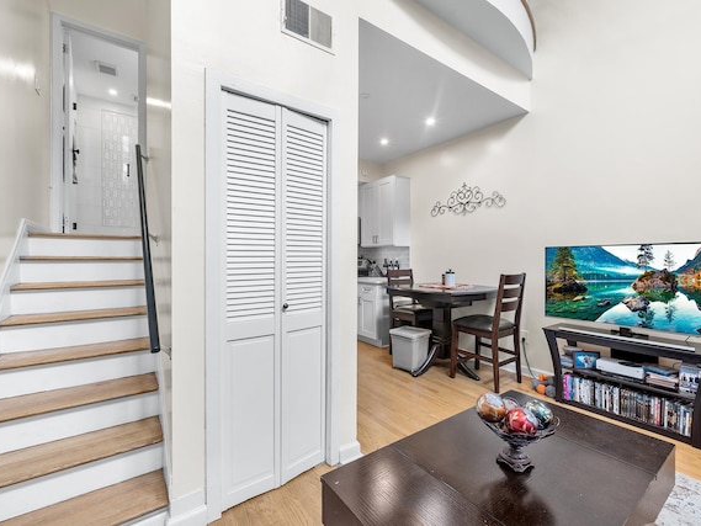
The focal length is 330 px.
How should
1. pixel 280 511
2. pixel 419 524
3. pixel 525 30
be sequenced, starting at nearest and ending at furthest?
pixel 419 524 → pixel 280 511 → pixel 525 30

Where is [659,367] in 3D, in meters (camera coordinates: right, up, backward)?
(2.13, -0.72, -2.21)

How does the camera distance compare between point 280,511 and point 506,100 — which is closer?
point 280,511

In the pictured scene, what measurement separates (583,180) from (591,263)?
2.49 ft

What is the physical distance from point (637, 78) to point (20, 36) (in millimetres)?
4441

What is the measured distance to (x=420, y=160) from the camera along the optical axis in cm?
454

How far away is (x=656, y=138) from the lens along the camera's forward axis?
96.2 inches

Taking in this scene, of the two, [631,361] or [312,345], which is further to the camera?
[631,361]

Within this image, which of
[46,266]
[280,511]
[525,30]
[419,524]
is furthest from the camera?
[525,30]

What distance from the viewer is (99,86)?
4.26m

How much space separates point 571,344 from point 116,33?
4.95 meters

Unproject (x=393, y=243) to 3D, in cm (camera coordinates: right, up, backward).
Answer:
(61, 27, -460)

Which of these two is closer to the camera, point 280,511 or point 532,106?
point 280,511

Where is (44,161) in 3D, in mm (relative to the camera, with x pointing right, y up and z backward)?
(-2571, 851, -2866)

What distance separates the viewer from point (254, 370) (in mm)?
1641

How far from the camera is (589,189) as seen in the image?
2820 mm

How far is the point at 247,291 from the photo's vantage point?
1634mm

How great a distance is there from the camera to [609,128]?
2.68 m

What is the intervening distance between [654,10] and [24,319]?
4.72 metres

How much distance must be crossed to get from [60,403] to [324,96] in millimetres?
2027

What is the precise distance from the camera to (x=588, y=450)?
120 cm

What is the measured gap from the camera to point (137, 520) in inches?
55.5

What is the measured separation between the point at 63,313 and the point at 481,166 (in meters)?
3.89
